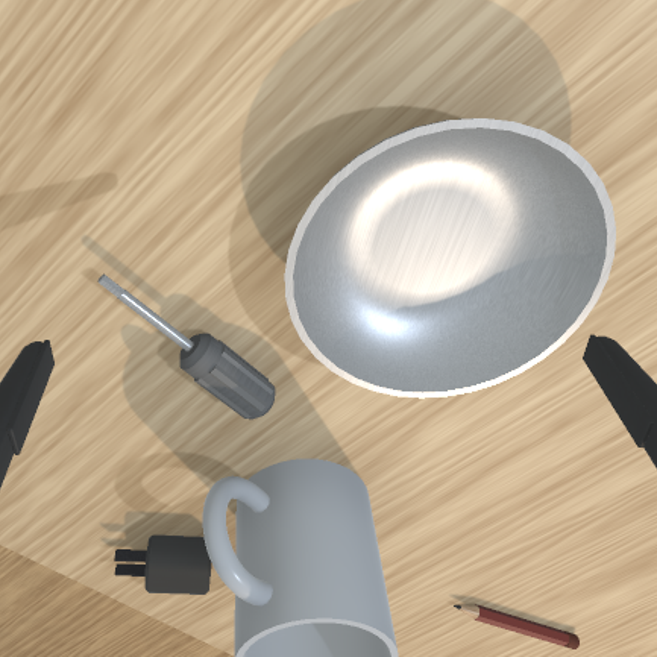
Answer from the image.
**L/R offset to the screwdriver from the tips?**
3.1cm left.

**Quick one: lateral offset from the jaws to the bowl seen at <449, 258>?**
Approximately 6.4cm right.

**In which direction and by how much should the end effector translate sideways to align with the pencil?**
It comes to 14.7cm right.

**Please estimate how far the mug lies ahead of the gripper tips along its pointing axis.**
Looks like 8.2cm.

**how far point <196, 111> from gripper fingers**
The gap is 14.1cm.

